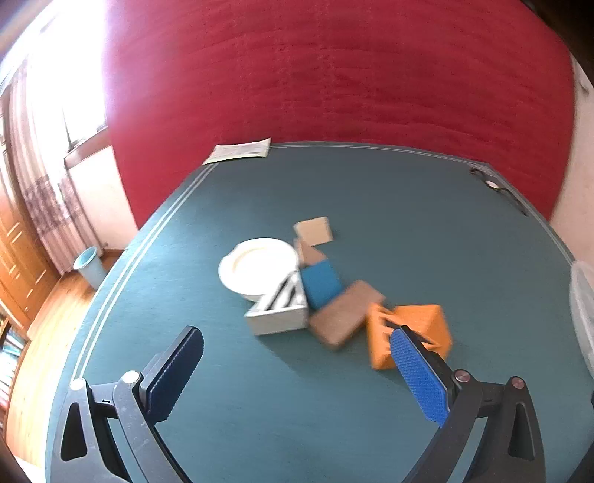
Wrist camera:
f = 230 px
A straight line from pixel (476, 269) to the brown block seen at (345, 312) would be seven inches long.
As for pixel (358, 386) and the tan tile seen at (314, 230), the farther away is the tan tile seen at (314, 230).
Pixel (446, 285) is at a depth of seven inches.
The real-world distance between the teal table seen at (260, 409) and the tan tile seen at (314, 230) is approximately seven inches.
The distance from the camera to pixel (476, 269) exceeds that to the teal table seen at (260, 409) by three inches.
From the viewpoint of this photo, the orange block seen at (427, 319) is five inches away.
